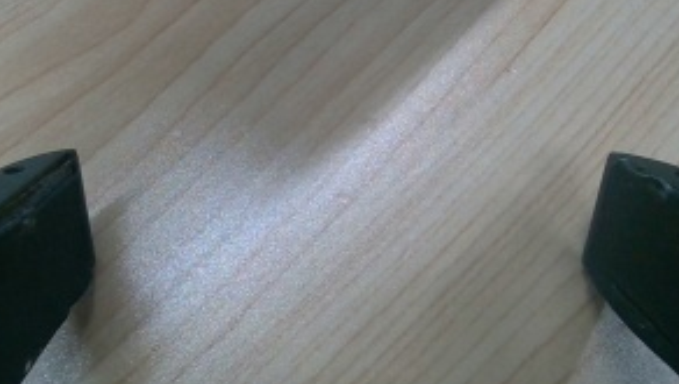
Find the depth of point [238, 3]. -> 11.8cm
Can you tell how far point [170, 333] is from the camera? -> 9.1cm
Say the depth of point [447, 226]. -> 10.2cm
Depth to point [508, 278], please. -> 9.9cm
Q: distance between point [447, 226] and point [494, 173]? -> 1.6cm
Depth estimate for point [301, 57], please. -> 11.4cm
How far is point [494, 173] from where the picture was taken? -> 10.7cm
camera to point [249, 264] distance pls -> 9.6cm
